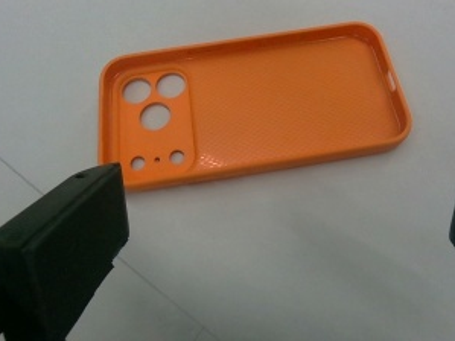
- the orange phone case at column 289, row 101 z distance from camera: 17.8cm
